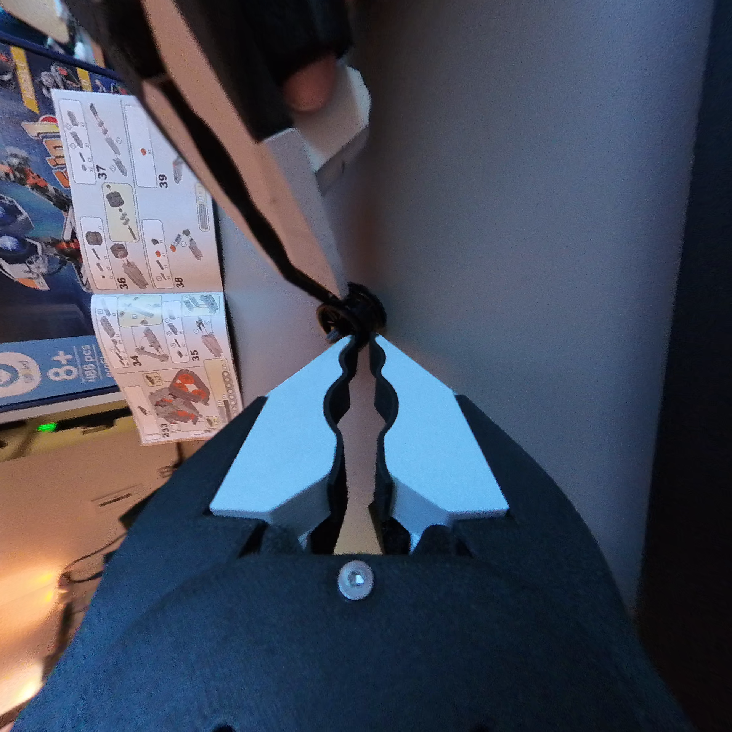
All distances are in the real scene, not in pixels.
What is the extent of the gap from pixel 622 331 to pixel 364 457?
15.1cm

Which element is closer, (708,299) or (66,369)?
(708,299)

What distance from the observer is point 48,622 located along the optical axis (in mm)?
4795

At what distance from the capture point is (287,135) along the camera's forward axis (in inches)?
3.64

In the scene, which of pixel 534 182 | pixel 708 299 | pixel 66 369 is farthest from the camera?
pixel 66 369

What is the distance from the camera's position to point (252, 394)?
0.35 meters

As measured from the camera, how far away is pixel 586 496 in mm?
103

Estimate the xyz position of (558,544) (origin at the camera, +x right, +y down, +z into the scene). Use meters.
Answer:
(0.037, 0.034, 0.058)

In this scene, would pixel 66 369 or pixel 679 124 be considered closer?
pixel 679 124

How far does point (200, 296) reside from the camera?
0.35 m

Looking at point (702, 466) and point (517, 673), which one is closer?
point (517, 673)

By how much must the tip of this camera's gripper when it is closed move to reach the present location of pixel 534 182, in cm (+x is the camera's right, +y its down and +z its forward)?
(5.5, -4.5, -5.4)

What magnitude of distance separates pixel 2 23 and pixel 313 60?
2.37 m

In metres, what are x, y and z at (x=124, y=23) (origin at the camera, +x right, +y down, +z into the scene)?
(-0.077, -0.109, 0.098)

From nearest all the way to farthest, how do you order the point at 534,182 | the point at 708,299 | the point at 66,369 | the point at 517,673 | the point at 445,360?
the point at 517,673 → the point at 708,299 → the point at 534,182 → the point at 445,360 → the point at 66,369

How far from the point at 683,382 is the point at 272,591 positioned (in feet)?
0.32

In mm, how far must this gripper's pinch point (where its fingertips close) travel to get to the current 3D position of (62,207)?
353

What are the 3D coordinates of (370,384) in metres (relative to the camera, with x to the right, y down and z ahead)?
(0.003, 0.011, 0.182)

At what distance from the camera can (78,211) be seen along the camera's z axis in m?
0.30

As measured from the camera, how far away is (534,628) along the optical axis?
0.147 ft

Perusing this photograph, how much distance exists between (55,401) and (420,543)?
422 mm

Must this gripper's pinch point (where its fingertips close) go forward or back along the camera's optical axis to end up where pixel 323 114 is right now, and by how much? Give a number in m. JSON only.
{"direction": "back", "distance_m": 0.044}

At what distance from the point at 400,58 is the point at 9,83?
1.202 ft

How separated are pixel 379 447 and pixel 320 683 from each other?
45mm

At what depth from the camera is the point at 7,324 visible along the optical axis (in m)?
0.29

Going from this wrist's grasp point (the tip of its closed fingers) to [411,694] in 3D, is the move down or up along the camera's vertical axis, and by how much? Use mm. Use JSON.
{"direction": "down", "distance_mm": 56}

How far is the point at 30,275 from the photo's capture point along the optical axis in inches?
11.44
